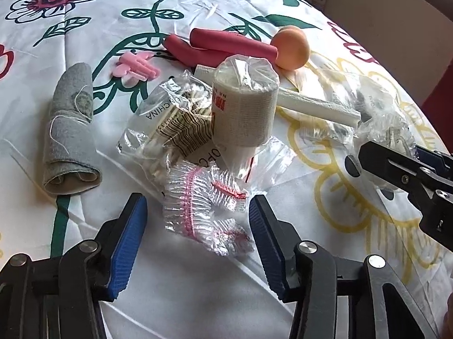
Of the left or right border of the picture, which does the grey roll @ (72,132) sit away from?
right
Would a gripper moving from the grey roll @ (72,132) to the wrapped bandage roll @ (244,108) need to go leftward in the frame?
no
